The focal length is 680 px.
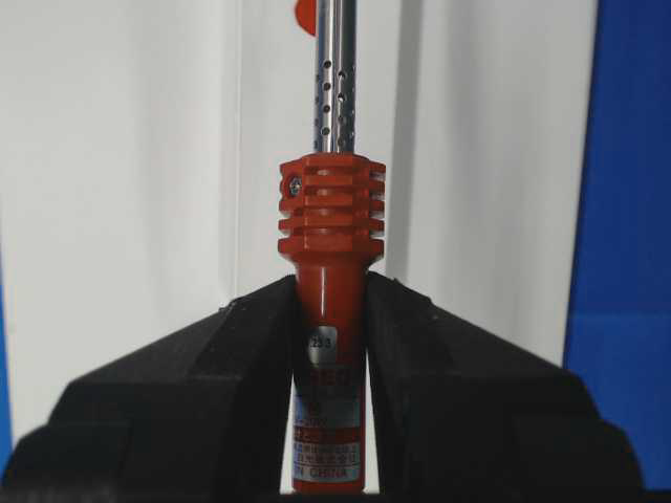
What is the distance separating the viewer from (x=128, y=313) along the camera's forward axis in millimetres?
273

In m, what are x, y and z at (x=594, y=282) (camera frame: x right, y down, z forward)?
(0.116, 0.009, 0.299)

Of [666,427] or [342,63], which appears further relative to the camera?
[666,427]

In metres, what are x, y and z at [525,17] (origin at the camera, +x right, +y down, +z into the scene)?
(0.076, -0.096, 0.268)

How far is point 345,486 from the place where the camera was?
0.475 ft

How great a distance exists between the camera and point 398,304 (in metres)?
0.121

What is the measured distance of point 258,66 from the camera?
0.256 m

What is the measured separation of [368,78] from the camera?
0.264m

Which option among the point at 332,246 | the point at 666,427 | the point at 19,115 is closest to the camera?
the point at 332,246

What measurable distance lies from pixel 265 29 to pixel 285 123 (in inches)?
1.37

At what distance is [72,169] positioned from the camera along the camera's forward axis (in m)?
0.258

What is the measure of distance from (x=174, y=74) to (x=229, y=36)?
25 mm

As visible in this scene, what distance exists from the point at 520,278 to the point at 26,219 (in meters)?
0.202

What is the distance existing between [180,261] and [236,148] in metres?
0.050

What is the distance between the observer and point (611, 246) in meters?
0.296

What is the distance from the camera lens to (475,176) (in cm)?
28.0

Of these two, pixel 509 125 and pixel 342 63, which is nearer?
pixel 342 63

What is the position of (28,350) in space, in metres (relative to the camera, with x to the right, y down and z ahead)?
(-0.120, 0.036, 0.271)

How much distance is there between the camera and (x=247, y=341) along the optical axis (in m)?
0.100

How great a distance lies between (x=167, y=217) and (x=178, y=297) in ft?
0.107

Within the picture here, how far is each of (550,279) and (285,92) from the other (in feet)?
0.453

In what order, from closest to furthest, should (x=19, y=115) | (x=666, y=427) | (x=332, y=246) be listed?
1. (x=332, y=246)
2. (x=19, y=115)
3. (x=666, y=427)

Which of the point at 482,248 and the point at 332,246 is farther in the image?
the point at 482,248
